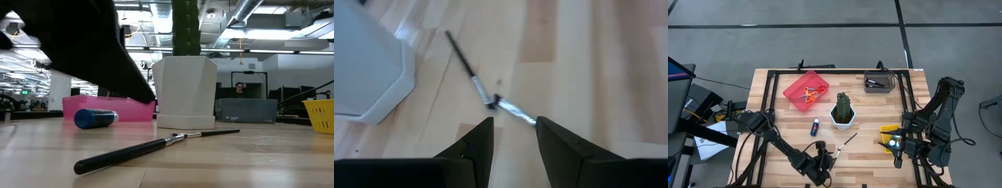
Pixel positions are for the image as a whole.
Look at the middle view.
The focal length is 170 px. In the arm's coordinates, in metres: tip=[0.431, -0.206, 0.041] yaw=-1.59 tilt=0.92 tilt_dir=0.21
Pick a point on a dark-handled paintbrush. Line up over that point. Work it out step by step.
Dark-handled paintbrush: at (464, 59)
Going straight down, the gripper lands at: (528, 143)
Offset right in the image ≈ -0.070 m
Offset up in the image ≈ 0.107 m
Image right, in the arm's axes = (cos(yaw), sin(yaw)) = (cos(-1.59), sin(-1.59)) = (-0.019, -1.000)
Image up, in the arm's axes = (-sin(yaw), cos(yaw)) = (1.000, -0.019)
Move = offset right · image right + offset up · image up = -0.070 · (-0.019, -1.000) + 0.107 · (1.000, -0.019) = (0.108, 0.068) m
Goal = tip + move = (0.431, -0.206) + (0.108, 0.068) = (0.539, -0.138) m
Distance to move = √(0.108² + 0.068²) = 0.128 m
Lined up to begin with (within 0.02 m)? 0.128 ≥ 0.02, so no
